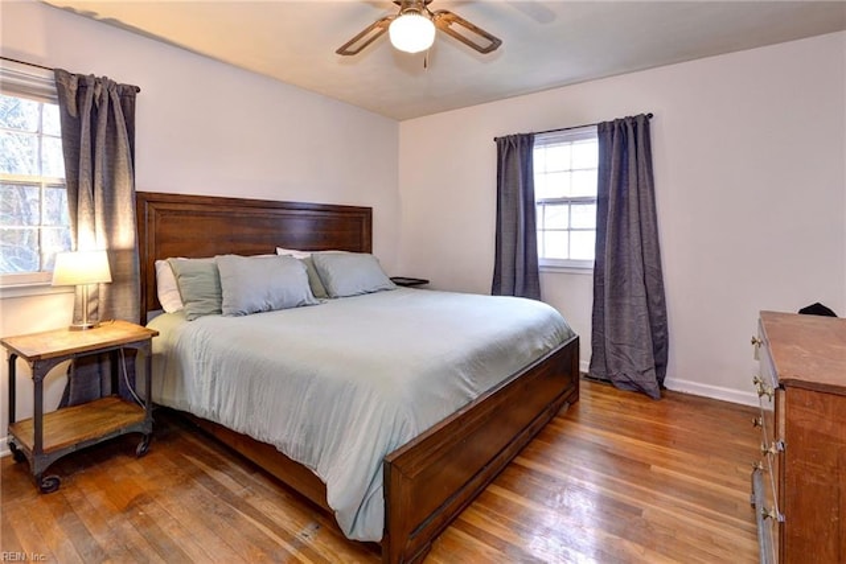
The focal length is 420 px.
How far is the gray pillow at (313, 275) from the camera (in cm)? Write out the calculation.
Edge pixels: (305, 257), (322, 299)
Real size ≈ 33.9 cm
Apparent size = √((322 - 305)² + (299 - 257)²) = 45 px
Distance from the camera = focal length × real size / apparent size = 420 × 33.9 / 45 = 316.4 cm
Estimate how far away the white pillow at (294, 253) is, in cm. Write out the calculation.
Edge pixels: (275, 251), (311, 255)
Real size ≈ 29.4 cm
Apparent size = √((311 - 275)² + (255 - 251)²) = 36 px
Distance from the camera = focal length × real size / apparent size = 420 × 29.4 / 36 = 343.0 cm
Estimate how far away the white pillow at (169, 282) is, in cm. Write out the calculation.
Edge pixels: (162, 259), (171, 313)
Real size ≈ 34.8 cm
Apparent size = √((171 - 162)² + (313 - 259)²) = 55 px
Distance from the camera = focal length × real size / apparent size = 420 × 34.8 / 55 = 265.7 cm
